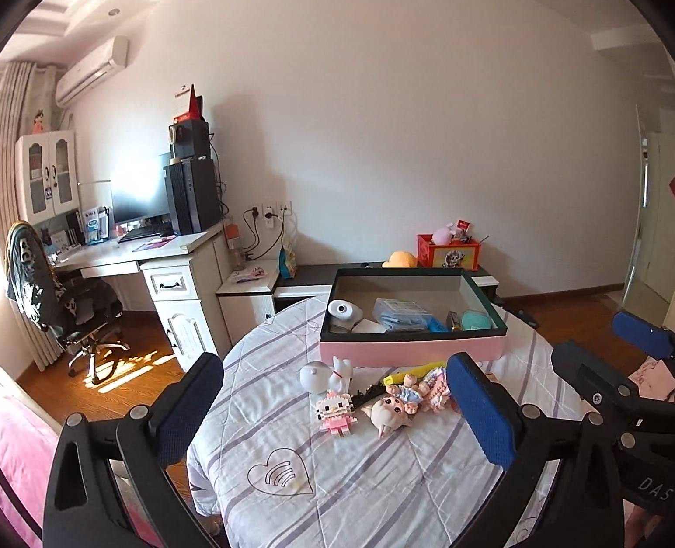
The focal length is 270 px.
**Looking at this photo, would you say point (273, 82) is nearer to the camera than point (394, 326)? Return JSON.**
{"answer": false}

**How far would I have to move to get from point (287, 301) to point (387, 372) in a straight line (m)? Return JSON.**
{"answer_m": 1.00}

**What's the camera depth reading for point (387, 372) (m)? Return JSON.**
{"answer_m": 0.37}

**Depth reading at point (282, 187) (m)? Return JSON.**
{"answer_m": 1.46}

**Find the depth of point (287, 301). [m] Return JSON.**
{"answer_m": 1.31}

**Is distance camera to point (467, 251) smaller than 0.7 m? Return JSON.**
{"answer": false}

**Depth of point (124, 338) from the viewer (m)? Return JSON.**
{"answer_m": 1.54}

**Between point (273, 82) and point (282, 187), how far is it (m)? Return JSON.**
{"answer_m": 0.64}

